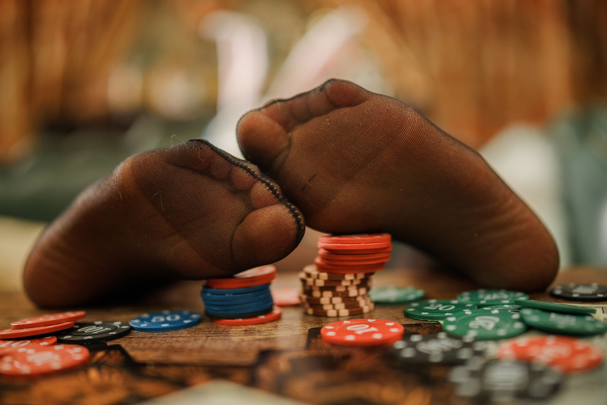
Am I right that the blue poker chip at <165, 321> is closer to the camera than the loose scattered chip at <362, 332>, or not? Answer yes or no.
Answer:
No.
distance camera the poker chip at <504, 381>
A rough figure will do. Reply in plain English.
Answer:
About 10 in from the camera.
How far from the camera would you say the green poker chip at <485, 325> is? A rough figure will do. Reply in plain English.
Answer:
It's 12 in away.
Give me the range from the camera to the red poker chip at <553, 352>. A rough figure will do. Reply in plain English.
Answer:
That's 11 in.
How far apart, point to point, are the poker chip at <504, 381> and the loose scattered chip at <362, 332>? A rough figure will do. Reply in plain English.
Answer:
Best guess: 3 in.
